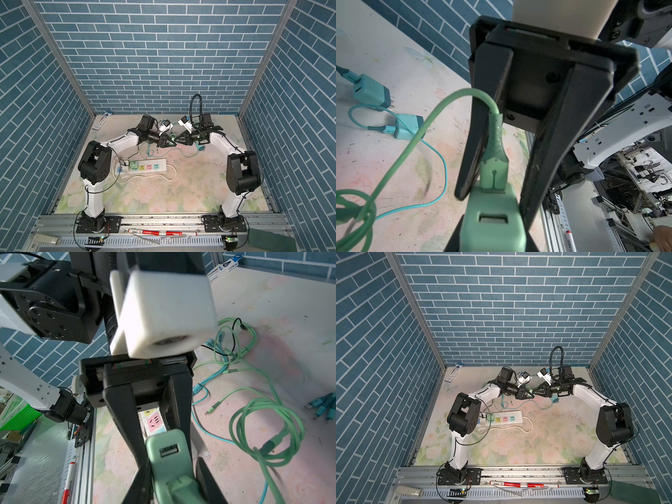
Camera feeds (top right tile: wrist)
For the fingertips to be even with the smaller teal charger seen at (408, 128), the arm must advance 16.6 centimeters.
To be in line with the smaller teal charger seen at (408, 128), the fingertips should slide 13.6 centimeters left.
